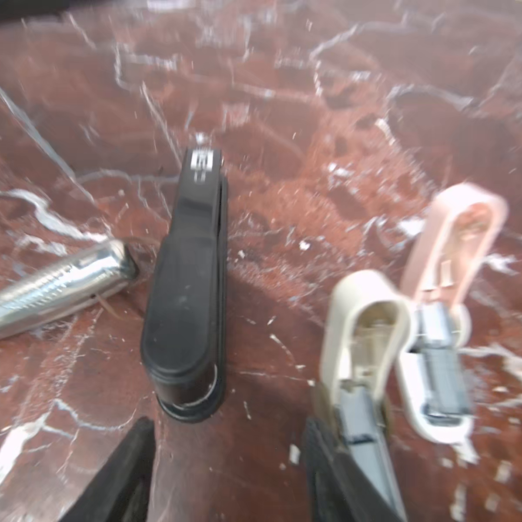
Is the black stapler higher or lower than the gripper's aim point in the wrist camera, and by what distance?
Up: 1.6 cm
Should you shift left or right to be lined up with the black stapler?
a) left
b) right
a)
Estimate the camera's range to the black stapler.
a) 6.6 cm
b) 10.8 cm
b)
